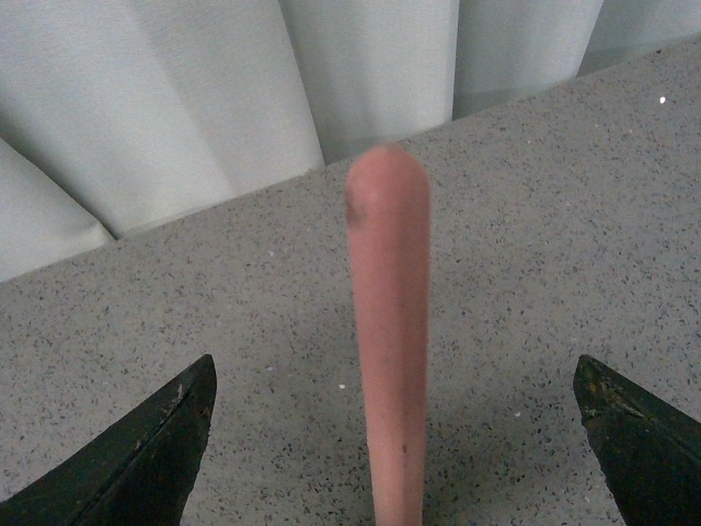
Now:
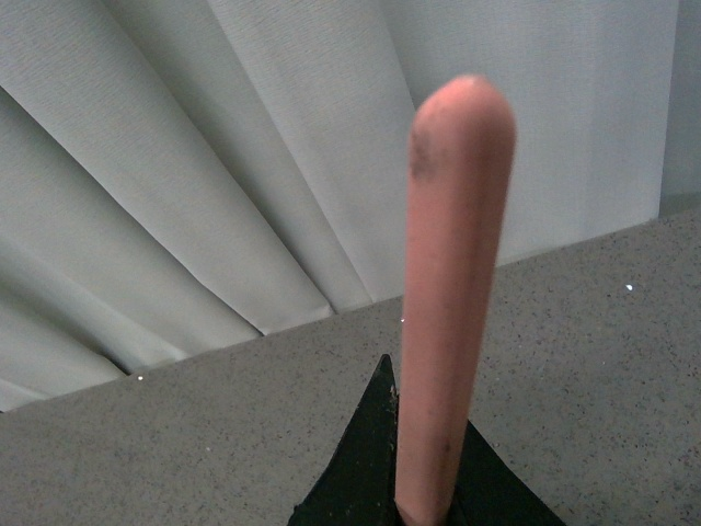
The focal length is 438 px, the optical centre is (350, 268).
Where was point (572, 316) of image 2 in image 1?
[201, 292]
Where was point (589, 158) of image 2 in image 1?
[181, 91]
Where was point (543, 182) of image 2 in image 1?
[145, 123]
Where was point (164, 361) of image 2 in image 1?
out of view
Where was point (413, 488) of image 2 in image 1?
on the gripper
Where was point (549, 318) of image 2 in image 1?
[176, 297]
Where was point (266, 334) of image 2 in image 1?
out of view
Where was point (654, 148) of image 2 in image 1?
[271, 82]
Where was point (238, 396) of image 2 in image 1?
out of view
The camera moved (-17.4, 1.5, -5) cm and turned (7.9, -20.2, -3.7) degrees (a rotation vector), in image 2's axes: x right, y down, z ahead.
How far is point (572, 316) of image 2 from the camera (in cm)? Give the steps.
Match in image 1: (201, 292)
Lens distortion: small
With the camera's turn undone = (201, 292) rotated by (-7.9, 20.2, 3.7) degrees = (357, 347)
Parallax in x = 357 − 572 = -215 px
Pixels from centre = 357 − 350 = 7 px
Depth = (focal length × move right − pixels from centre × move ahead) / parallax = (438 × (-17.4) − 7 × (-5)) / (-215) = (-7621.2 − (-35)) / (-215) = -7586.2 / (-215) = 35.3 cm
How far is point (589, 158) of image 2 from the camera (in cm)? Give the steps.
Match in image 1: (181, 91)
Lens distortion: small
With the camera's turn undone = (181, 91) rotated by (-7.9, 20.2, 3.7) degrees = (355, 162)
Parallax in x = 355 − 589 = -234 px
Pixels from centre = 355 − 350 = 5 px
Depth = (focal length × move right − pixels from centre × move ahead) / parallax = (438 × (-17.4) − 5 × (-5)) / (-234) = (-7621.2 − (-25)) / (-234) = -7596.2 / (-234) = 32.5 cm
